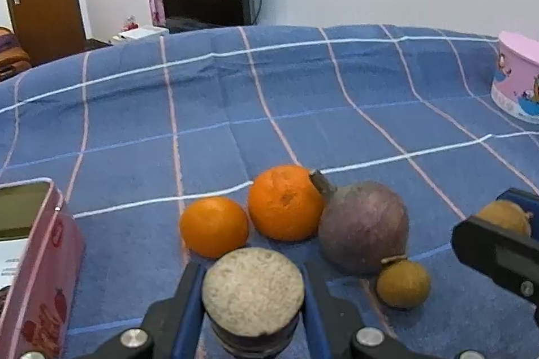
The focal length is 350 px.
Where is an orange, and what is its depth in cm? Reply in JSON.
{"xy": [215, 223], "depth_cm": 17.9}
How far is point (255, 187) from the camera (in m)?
0.20
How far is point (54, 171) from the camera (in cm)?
26.9
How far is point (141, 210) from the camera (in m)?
0.22
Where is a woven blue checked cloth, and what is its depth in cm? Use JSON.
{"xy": [137, 131], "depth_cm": 30.8}
